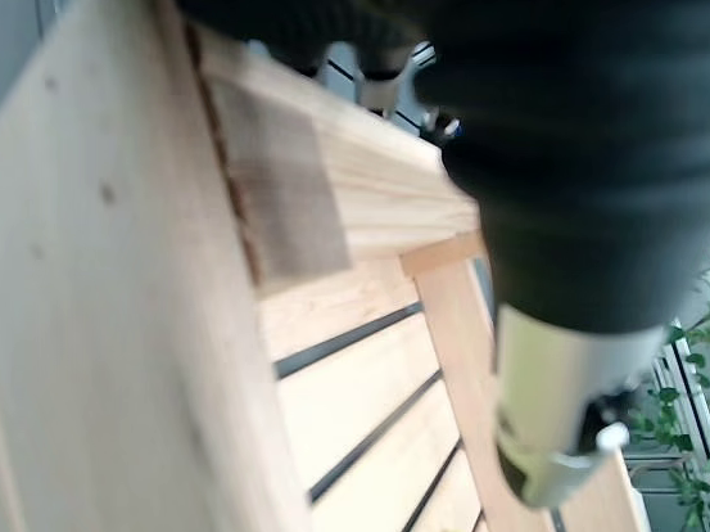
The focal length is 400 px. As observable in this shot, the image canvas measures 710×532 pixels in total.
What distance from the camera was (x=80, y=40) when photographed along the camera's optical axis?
6.6 centimetres

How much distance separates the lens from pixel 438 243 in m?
0.393

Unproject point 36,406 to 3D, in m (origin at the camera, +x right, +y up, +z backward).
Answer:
(-0.062, -0.027, -0.077)

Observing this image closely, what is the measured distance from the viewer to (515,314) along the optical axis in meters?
0.072

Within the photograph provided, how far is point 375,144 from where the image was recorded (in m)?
0.107

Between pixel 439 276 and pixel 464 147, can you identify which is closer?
pixel 464 147

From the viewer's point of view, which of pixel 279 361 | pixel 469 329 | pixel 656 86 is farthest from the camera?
pixel 469 329

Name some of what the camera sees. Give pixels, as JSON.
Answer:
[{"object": "outer wall", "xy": [82, 357]}]

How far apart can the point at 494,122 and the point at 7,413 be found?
0.107 meters

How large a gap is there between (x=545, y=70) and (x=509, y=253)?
2.8cm

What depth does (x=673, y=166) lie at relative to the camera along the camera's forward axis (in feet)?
0.164

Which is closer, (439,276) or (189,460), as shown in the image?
(189,460)

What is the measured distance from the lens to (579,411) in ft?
0.246

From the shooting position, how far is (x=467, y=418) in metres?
0.407

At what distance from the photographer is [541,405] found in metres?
0.078

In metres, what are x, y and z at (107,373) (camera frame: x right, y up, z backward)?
(-0.041, -0.018, -0.066)

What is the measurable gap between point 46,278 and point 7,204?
18 mm

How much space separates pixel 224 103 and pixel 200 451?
0.171 feet
